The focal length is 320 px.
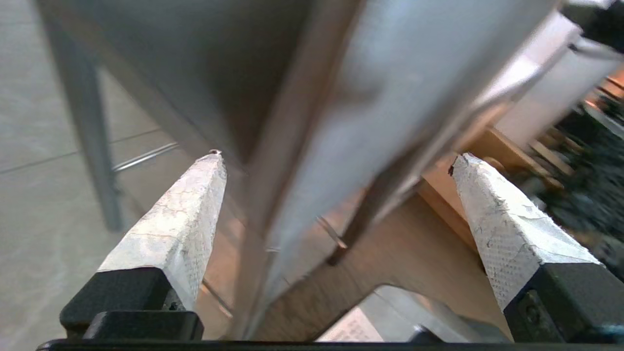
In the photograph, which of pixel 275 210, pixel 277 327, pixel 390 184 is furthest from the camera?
pixel 277 327

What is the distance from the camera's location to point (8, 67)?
90.8cm

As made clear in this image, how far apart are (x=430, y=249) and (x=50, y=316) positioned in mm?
982

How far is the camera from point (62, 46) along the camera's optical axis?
38.8 centimetres

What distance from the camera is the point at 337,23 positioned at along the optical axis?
13.9cm

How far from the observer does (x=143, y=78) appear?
0.904ft

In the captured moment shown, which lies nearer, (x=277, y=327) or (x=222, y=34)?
(x=222, y=34)

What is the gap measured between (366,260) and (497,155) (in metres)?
0.611

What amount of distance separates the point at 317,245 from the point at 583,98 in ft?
3.025

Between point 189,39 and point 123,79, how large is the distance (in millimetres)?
77

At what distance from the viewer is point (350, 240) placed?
73.0 cm

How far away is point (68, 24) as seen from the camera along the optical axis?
33.5 cm

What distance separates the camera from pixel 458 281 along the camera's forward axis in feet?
3.232

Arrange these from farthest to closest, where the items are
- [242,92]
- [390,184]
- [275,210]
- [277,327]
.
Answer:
1. [277,327]
2. [390,184]
3. [242,92]
4. [275,210]

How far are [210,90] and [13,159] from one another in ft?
2.575

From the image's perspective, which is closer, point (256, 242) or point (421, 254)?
point (256, 242)

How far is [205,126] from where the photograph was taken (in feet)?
0.852

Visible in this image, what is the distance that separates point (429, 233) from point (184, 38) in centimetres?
96.8

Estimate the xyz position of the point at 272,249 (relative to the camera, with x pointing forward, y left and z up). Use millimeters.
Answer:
(276, 36, -59)

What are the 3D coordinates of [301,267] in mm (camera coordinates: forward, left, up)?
(833, 32, -227)

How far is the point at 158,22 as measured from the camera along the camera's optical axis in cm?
32.3

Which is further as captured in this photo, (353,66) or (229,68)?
(229,68)

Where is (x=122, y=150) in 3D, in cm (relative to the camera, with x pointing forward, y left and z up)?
(87.1, 53.1, 8.7)
